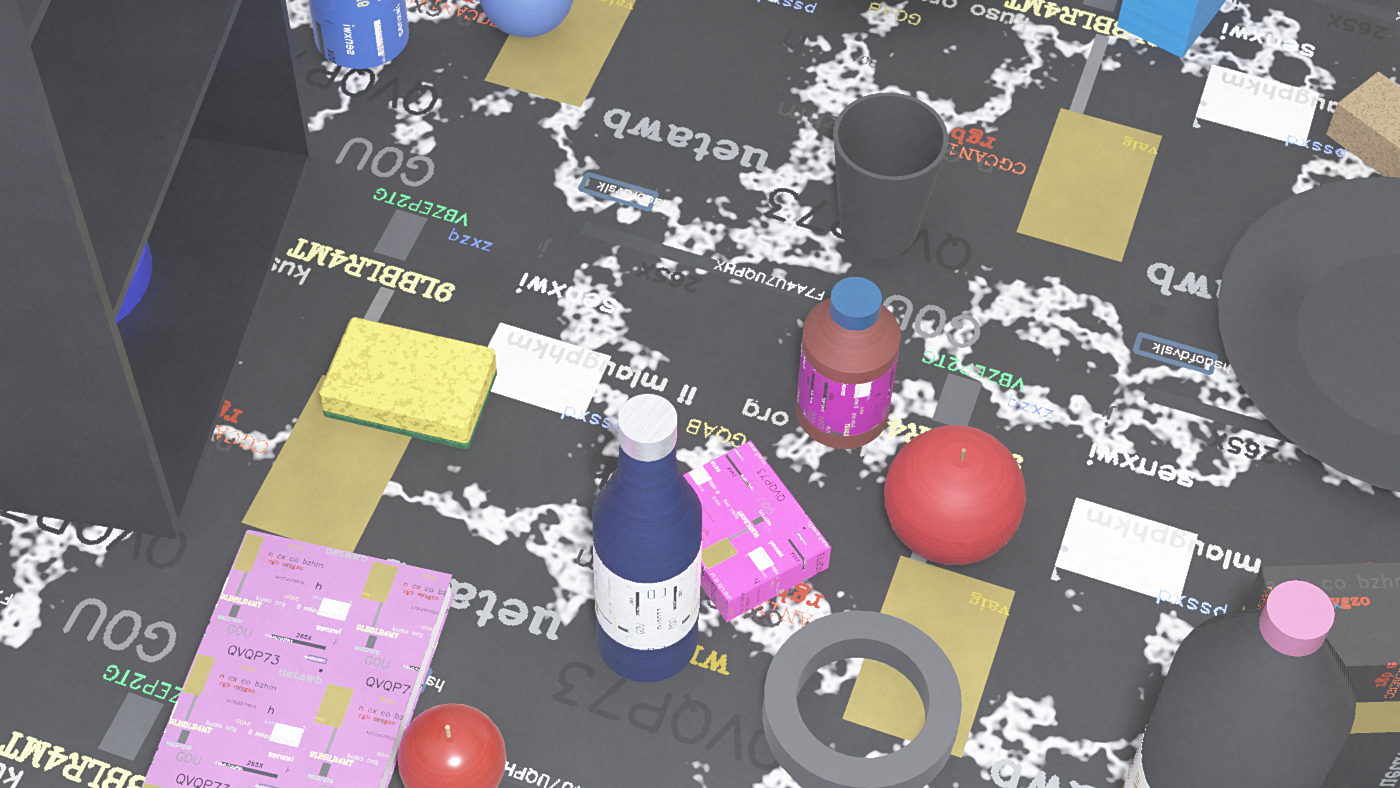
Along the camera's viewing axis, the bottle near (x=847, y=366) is 4.6 feet out.
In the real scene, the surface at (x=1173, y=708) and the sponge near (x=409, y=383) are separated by 1.8 feet, point to point.
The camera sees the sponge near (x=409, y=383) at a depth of 4.8 feet.
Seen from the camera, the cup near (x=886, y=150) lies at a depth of 5.1 feet.
